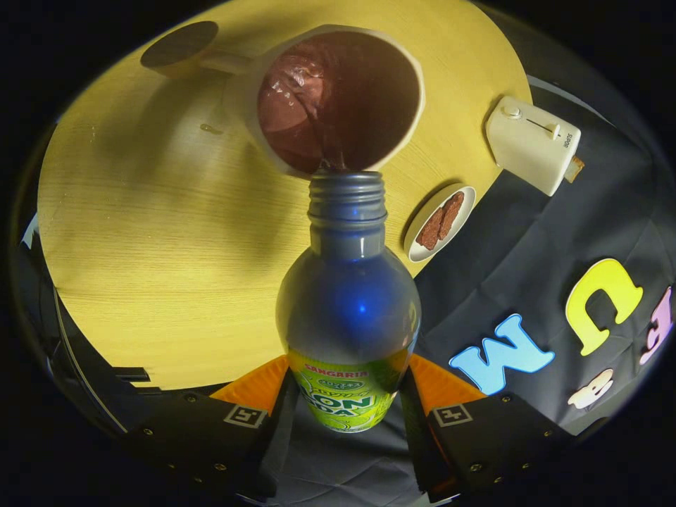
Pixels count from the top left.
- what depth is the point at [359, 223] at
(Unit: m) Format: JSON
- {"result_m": 0.075}
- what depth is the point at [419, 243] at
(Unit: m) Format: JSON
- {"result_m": 0.439}
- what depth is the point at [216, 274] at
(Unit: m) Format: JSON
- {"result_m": 0.242}
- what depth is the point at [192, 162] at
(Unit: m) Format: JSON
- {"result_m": 0.148}
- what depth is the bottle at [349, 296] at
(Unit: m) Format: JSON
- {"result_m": 0.075}
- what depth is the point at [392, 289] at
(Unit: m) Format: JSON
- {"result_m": 0.080}
